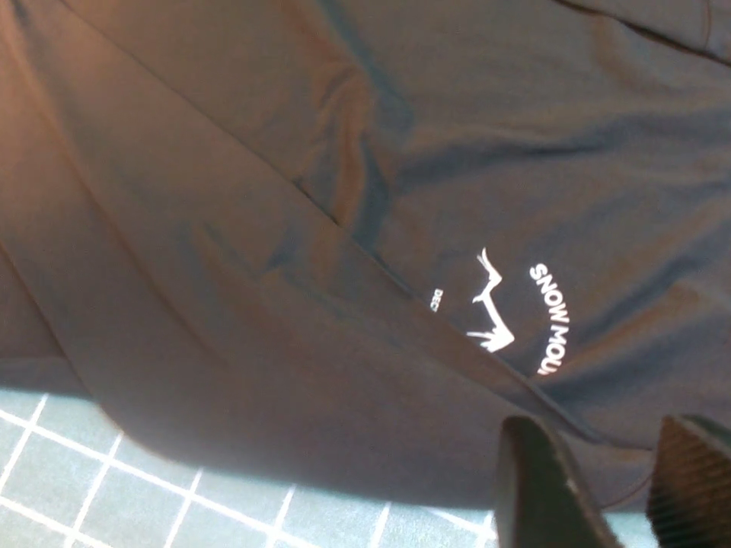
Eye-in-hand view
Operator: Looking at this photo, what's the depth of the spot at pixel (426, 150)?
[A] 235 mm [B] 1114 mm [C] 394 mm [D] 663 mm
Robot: C
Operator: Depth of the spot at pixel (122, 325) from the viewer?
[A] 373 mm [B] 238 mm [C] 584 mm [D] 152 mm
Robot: A
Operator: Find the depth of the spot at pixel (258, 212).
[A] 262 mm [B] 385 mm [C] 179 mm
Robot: B
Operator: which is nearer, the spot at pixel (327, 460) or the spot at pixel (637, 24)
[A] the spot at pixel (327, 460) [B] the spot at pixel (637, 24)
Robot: A
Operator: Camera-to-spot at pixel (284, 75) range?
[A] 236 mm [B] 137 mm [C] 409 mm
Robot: C
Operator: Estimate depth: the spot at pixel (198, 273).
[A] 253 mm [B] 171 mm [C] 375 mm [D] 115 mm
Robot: C
